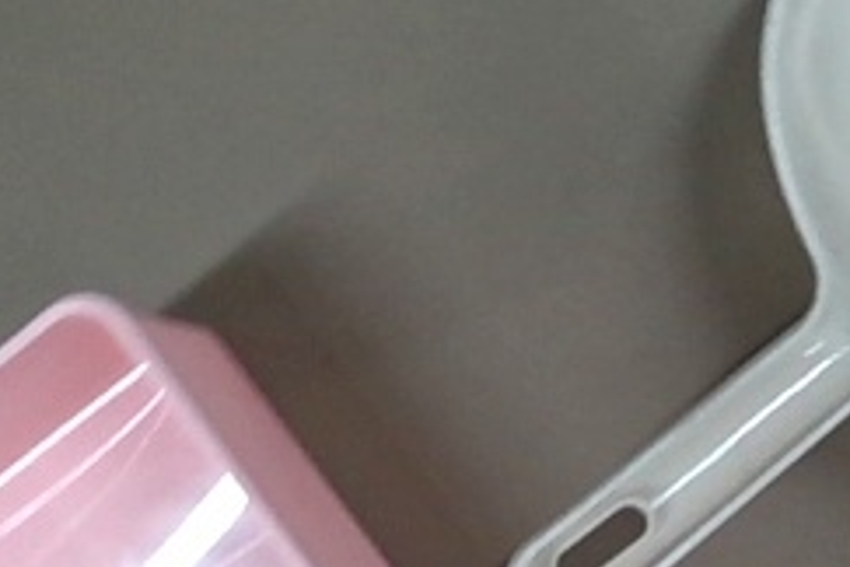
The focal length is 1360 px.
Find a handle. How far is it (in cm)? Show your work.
Position in the image: (753, 428)
Endpoints: (656, 441), (721, 520)
Span in the image = sqrt((721 - 656)**2 + (520 - 441)**2) = 102 px
Real span ~ 3.4 cm
Distance from the camera = focal length * real span / span in the image = 1360 * 3.4 / 102 = 45.3 cm
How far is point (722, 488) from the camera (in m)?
0.45
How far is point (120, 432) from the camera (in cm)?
46.5
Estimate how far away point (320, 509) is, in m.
0.43
